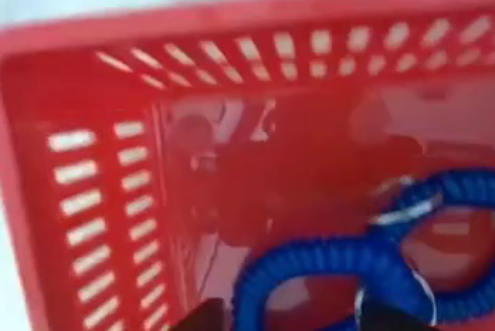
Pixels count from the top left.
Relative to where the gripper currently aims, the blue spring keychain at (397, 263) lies 3.2cm right and 0.4cm up.
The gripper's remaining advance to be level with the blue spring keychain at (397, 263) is 1.9cm.
